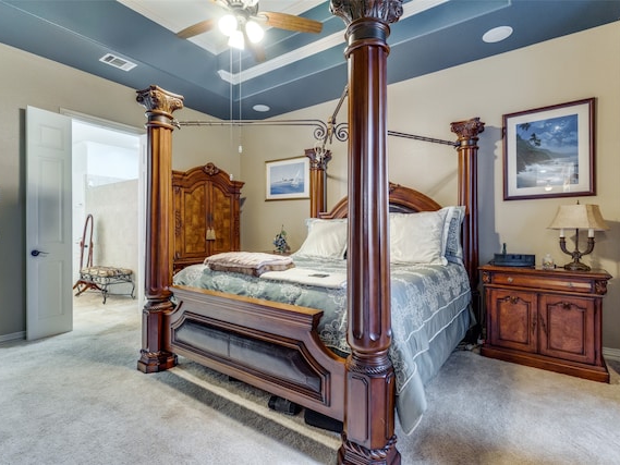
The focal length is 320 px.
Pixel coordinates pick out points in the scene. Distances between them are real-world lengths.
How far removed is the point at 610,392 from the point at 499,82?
111 inches

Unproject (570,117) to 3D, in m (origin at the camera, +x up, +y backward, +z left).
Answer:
(1.04, -2.84, -2.35)

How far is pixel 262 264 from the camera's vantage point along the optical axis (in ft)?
7.21

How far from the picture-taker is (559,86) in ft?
9.53

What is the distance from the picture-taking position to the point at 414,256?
2.80 m

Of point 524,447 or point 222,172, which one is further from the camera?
point 222,172

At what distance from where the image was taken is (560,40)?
289cm

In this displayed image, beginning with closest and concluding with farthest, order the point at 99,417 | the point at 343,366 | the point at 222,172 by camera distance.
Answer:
the point at 343,366 < the point at 99,417 < the point at 222,172

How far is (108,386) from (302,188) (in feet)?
10.8

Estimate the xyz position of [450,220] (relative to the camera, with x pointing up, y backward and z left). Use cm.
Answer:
(11, -291, -129)

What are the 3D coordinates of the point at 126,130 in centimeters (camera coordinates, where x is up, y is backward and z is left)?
(129, -409, 230)

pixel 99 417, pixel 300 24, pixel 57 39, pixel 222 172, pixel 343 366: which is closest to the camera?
pixel 343 366

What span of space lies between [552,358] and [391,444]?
184 cm

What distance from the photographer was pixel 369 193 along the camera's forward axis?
1.40m

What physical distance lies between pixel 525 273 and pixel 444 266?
2.07 feet

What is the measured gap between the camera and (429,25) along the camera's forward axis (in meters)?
2.87

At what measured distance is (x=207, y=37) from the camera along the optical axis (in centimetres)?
373

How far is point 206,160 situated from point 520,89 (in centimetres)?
421

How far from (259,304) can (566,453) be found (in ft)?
5.59

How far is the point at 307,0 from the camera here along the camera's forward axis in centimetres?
318

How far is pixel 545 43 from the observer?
2953 millimetres

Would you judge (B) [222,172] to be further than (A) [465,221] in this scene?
Yes

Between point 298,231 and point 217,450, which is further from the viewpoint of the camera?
point 298,231
